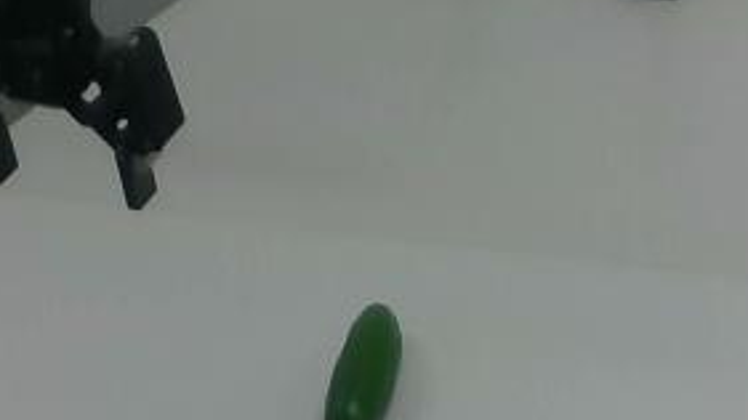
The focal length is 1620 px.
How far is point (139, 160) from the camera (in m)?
0.856
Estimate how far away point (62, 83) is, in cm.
83.0
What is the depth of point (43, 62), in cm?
82.8
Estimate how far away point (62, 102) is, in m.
0.837
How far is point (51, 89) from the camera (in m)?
0.832
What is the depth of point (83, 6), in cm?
81.5
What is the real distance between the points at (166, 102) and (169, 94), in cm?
0.5
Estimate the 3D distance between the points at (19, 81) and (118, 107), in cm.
5.3
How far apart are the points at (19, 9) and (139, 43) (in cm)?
6.2
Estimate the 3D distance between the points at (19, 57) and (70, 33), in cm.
3.9
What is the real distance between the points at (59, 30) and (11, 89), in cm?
5.6
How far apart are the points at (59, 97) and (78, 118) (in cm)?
1.4
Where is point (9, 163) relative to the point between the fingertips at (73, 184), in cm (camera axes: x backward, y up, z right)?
-1.6, 1.3, -3.9
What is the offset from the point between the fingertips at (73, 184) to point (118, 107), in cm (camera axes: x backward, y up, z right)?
4.5, 3.7, 3.1
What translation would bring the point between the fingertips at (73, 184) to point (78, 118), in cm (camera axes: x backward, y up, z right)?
6.3, 2.9, 1.2
